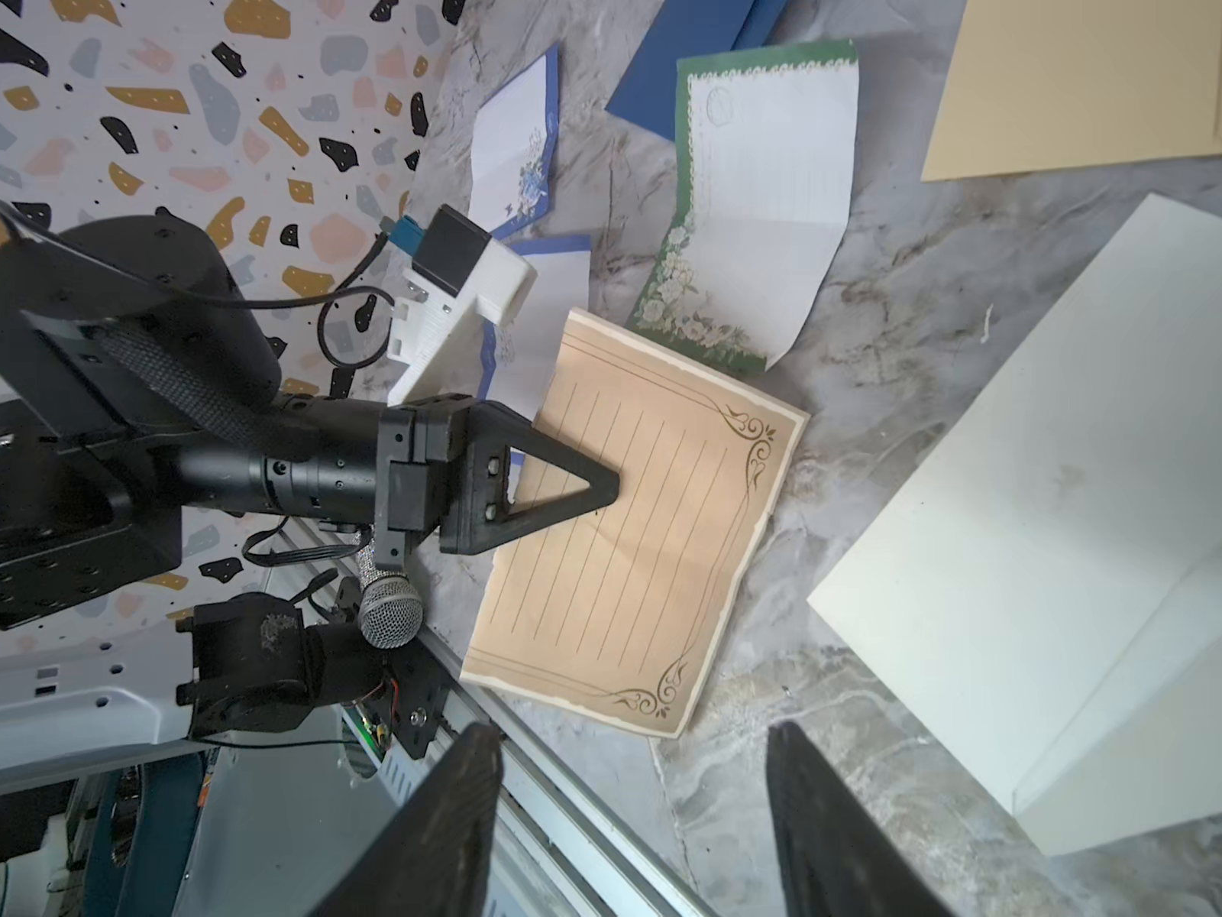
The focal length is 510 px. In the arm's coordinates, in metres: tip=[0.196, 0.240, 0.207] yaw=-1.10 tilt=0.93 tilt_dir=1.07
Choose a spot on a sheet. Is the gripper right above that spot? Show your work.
Sheet: at (607, 600)
Spot straight below the gripper: (880, 663)
Error right in the picture ≈ -0.117 m
Error up in the picture ≈ 0.025 m
Picture right, in the arm's axes = (cos(yaw), sin(yaw)) = (cos(-1.10), sin(-1.10)) = (0.454, -0.891)
Picture up, in the arm's axes = (-sin(yaw), cos(yaw)) = (0.891, 0.454)
Move = error right × picture right + error up × picture up = -0.117 × (0.454, -0.891) + 0.025 × (0.891, 0.454) = (-0.031, 0.116) m
New position = tip + move = (0.196, 0.240) + (-0.031, 0.116) = (0.165, 0.356) m
Length of the move = √((-0.031)² + 0.116²) = 0.120 m
Lined up (within 0.02 m)? 0.120 ≥ 0.02, so no
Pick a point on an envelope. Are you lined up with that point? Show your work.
Envelope: at (1075, 81)
Spot straight below the gripper: (880, 663)
Error right in the picture ≈ 0.110 m
Error up in the picture ≈ 0.240 m
Picture right, in the arm's axes = (cos(yaw), sin(yaw)) = (cos(-1.10), sin(-1.10)) = (0.454, -0.891)
Picture up, in the arm's axes = (-sin(yaw), cos(yaw)) = (0.891, 0.454)
Move = error right × picture right + error up × picture up = 0.110 × (0.454, -0.891) + 0.240 × (0.891, 0.454) = (0.264, 0.011) m
New position = tip + move = (0.196, 0.240) + (0.264, 0.011) = (0.460, 0.251) m
Length of the move = √(0.264² + 0.011²) = 0.264 m
Lined up (within 0.02 m)? 0.264 ≥ 0.02, so no
